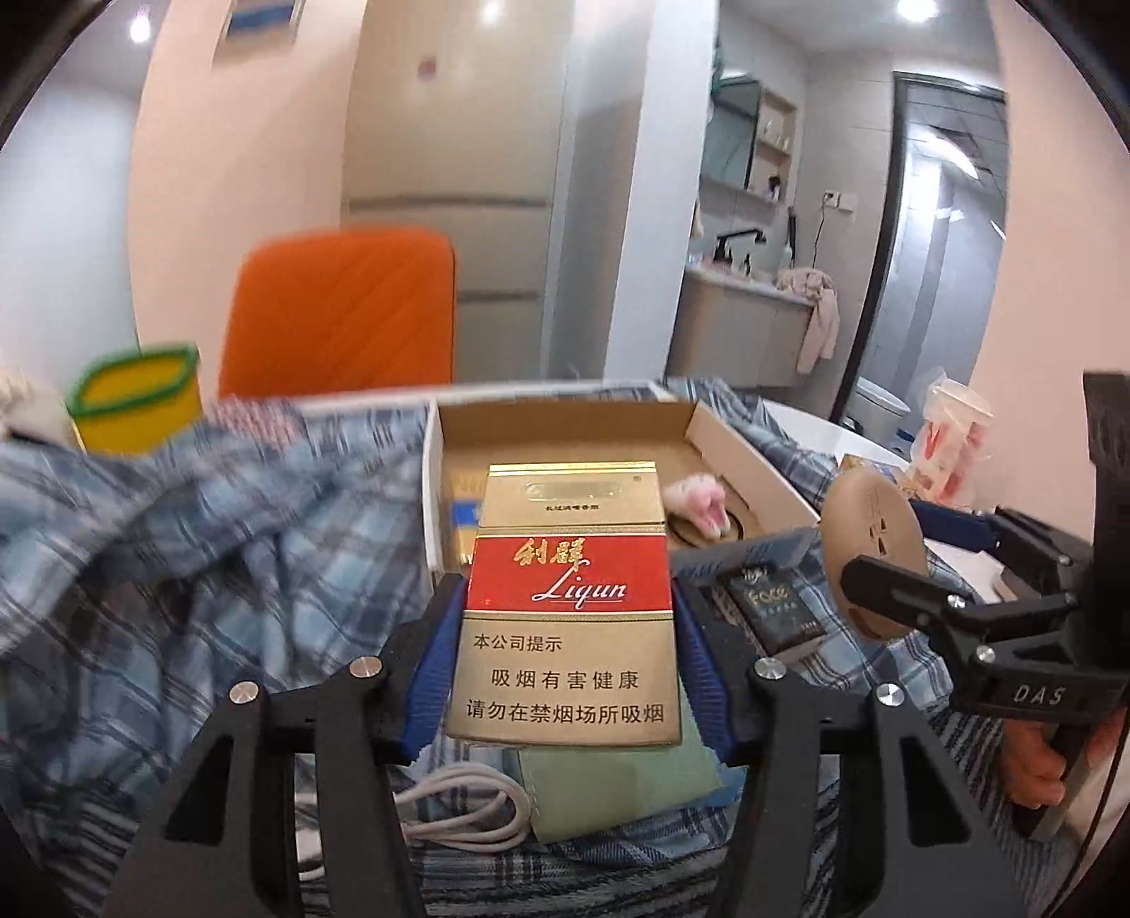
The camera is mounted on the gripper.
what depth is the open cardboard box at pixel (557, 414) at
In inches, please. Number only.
14.2
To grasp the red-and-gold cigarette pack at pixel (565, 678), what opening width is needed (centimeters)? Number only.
5.4
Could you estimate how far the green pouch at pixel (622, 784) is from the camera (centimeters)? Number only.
12.5
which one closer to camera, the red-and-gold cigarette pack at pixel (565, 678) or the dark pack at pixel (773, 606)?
red-and-gold cigarette pack
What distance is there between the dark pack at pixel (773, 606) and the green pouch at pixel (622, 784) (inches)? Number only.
5.3
